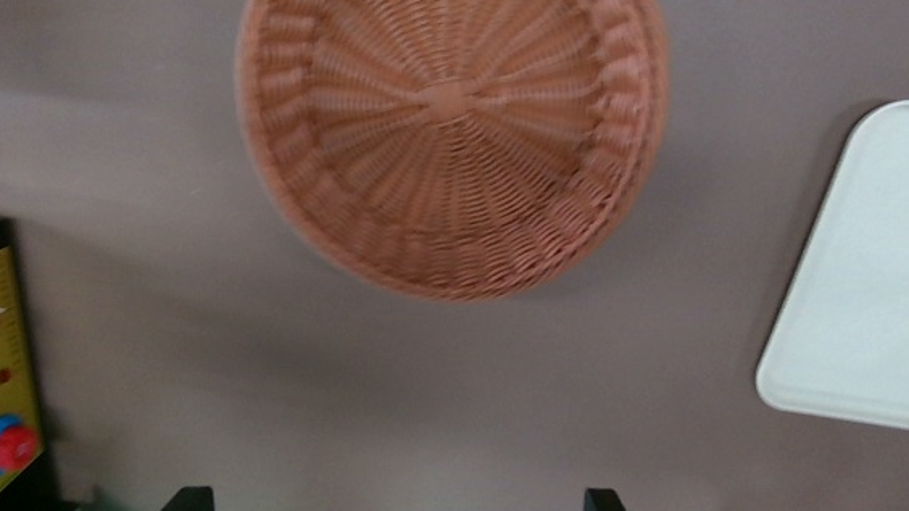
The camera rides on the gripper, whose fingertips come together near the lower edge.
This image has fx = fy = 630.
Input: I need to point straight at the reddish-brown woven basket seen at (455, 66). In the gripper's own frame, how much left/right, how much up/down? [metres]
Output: Right 0.017 metres and up 0.170 metres
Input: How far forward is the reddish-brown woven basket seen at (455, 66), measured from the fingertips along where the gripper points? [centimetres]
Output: Around 33.1 centimetres
